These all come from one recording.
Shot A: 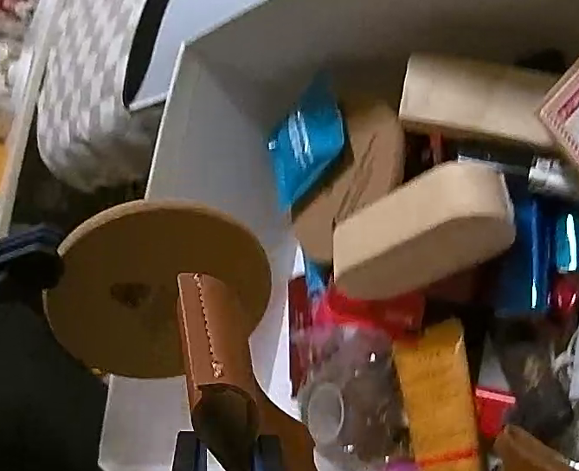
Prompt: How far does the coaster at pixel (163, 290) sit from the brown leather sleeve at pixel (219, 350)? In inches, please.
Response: 4.3

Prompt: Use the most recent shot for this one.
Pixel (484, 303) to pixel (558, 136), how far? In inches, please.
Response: 3.1

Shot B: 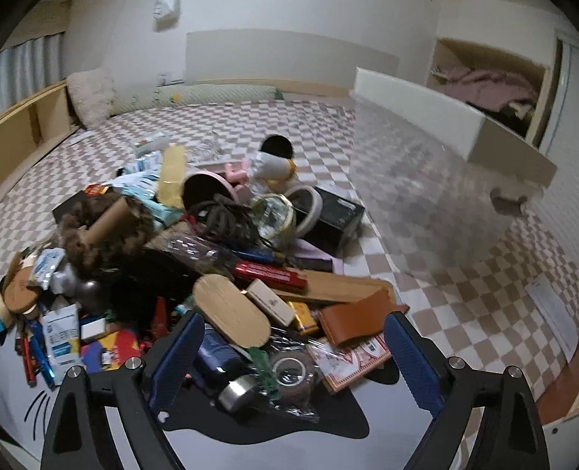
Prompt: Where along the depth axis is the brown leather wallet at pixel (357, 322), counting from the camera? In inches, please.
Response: 9.2

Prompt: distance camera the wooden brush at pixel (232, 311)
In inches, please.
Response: 8.7

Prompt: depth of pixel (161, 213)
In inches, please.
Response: 12.3

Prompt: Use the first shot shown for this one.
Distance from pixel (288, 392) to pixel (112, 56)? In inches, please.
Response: 16.4

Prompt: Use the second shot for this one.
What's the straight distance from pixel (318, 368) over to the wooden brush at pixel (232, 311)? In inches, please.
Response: 4.1

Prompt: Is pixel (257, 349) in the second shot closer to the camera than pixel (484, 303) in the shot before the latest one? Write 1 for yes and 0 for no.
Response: 1

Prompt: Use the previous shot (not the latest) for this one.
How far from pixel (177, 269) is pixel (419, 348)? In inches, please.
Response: 4.5

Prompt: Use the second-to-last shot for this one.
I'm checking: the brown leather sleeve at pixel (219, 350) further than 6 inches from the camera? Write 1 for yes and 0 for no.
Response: 0

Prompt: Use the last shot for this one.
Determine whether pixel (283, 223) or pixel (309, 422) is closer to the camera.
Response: pixel (309, 422)

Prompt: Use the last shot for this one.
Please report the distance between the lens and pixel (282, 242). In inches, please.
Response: 12.2

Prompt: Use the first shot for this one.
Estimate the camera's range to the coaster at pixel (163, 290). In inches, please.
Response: 8.5

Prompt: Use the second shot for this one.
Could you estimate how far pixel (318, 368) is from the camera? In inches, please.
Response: 8.0

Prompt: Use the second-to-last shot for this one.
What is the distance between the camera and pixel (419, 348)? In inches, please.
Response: 9.3

